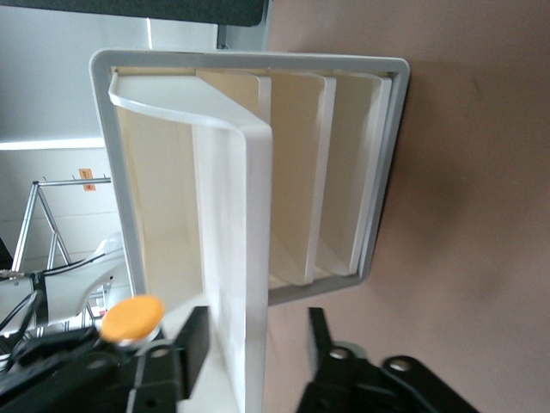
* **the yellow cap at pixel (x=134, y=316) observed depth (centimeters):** 20.8
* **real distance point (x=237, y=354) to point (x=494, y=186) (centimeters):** 23.9
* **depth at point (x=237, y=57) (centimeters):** 26.9
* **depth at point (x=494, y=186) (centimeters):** 27.0
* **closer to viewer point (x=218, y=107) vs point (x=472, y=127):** point (x=218, y=107)
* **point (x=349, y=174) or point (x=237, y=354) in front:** point (x=237, y=354)
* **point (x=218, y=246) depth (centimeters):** 23.9
